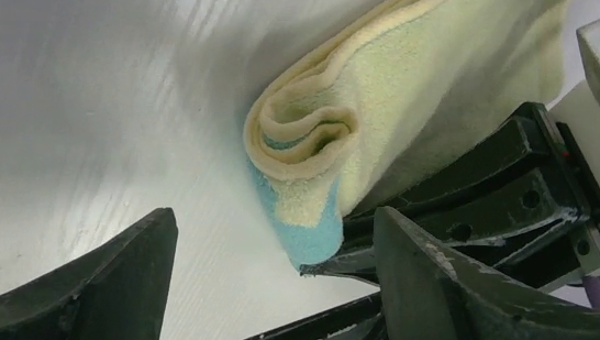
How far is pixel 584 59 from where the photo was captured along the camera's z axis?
0.612 ft

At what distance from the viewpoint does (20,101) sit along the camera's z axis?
0.112m

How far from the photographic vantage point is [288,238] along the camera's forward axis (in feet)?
0.678

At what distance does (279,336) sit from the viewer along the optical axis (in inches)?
13.63

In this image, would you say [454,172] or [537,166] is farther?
[454,172]

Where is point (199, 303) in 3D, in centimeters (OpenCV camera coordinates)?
(-5.0, 6.6, 23.7)

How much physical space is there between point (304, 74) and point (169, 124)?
0.166 feet

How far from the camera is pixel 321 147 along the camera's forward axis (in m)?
0.167

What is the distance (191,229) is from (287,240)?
0.042 m

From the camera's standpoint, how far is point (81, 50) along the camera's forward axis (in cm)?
11.4

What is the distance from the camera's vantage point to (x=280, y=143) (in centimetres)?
16.2

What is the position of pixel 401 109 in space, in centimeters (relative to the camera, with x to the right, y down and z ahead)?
(4.5, -2.7, 21.5)

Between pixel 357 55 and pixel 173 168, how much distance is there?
78 millimetres

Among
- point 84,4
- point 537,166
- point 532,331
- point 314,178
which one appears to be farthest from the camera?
point 537,166

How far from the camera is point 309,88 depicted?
165 mm

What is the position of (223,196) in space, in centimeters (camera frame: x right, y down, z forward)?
(-3.1, 1.1, 19.2)

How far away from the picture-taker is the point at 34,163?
0.126 m

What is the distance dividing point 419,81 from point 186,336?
6.82 inches

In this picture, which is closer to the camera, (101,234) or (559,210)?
(101,234)

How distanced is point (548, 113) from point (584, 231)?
0.055m

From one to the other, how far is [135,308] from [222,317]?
0.546 feet

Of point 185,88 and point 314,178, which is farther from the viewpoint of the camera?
point 314,178

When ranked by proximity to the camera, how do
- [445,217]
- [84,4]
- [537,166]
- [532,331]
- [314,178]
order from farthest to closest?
[445,217] > [537,166] > [314,178] > [84,4] > [532,331]
